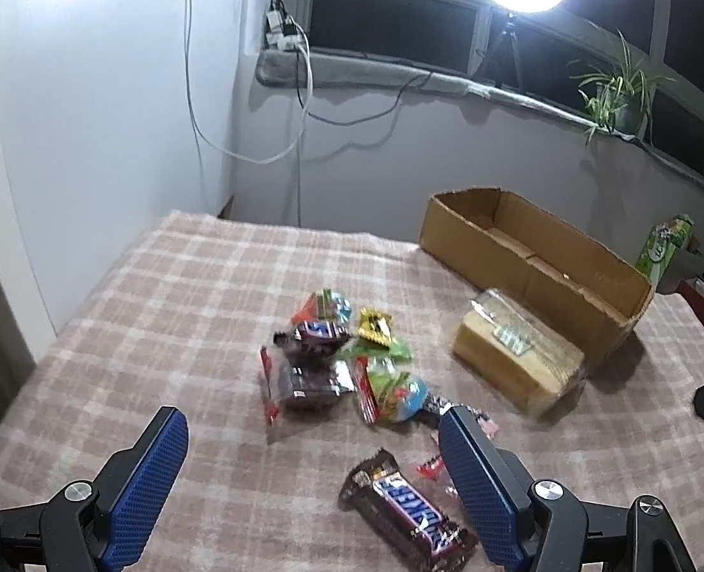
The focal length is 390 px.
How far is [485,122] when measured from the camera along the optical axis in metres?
0.756

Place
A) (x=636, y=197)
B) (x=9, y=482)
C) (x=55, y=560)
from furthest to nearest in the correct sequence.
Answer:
1. (x=636, y=197)
2. (x=9, y=482)
3. (x=55, y=560)

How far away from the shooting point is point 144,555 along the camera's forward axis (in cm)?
14.2

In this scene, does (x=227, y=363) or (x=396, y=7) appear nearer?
(x=227, y=363)

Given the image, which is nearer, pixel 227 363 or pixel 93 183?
pixel 227 363

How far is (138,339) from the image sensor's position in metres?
0.268

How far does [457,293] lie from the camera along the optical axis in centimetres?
39.2

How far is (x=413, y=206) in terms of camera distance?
86.6cm

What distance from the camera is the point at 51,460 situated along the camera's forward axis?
168mm

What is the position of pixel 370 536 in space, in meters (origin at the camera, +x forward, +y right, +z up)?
(0.178, 0.013, -0.133)

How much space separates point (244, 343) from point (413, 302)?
165 millimetres

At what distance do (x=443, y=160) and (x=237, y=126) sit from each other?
1.470ft

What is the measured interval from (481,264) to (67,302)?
1.317 ft

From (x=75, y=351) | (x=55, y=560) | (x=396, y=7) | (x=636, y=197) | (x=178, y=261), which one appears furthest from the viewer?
(x=396, y=7)

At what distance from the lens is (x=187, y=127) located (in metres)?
0.506

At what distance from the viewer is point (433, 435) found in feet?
0.789

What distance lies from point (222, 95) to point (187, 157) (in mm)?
190

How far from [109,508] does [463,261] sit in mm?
395

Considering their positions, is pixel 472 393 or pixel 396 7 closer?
pixel 472 393

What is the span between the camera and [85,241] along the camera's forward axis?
298 millimetres

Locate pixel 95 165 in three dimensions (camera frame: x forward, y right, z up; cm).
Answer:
(29.4, -23.4, 11.7)

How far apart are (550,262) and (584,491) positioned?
13.30 inches

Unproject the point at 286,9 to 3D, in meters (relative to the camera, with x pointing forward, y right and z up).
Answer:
(1.165, -0.210, 1.026)
